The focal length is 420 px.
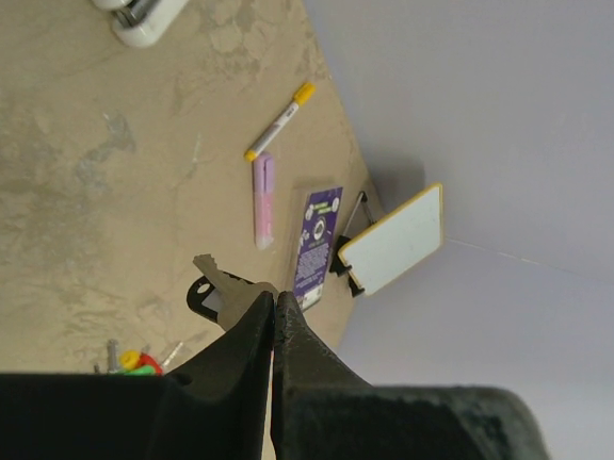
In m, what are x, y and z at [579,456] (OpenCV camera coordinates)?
(0.507, 0.421, 0.770)

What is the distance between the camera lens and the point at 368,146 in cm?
71.7

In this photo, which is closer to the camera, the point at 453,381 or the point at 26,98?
the point at 26,98

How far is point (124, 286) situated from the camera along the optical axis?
13.37 inches

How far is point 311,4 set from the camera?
459 mm

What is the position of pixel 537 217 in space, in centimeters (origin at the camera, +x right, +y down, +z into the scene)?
(40.6, -2.2, 73.1)

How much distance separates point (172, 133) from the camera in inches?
13.40

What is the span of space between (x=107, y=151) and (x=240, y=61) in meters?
0.164

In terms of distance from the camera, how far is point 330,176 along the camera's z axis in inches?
25.42

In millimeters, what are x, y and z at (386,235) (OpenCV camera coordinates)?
(141, 10, 743)

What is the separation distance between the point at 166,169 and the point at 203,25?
123 mm

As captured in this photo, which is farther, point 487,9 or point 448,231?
point 448,231

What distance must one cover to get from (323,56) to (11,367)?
461 mm

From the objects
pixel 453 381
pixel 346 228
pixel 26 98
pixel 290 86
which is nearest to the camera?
pixel 26 98

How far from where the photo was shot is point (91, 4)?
254 millimetres

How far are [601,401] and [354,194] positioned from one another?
2.028ft

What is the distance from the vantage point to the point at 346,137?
2.171 ft

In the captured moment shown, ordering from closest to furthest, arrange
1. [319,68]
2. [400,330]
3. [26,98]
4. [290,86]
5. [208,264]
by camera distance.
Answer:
[208,264] → [26,98] → [290,86] → [319,68] → [400,330]

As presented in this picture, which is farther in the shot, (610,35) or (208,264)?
(610,35)

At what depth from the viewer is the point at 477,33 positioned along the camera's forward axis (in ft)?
1.366

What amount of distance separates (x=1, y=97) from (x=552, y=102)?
20.17 inches

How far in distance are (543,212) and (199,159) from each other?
599 mm

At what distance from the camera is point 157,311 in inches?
15.11
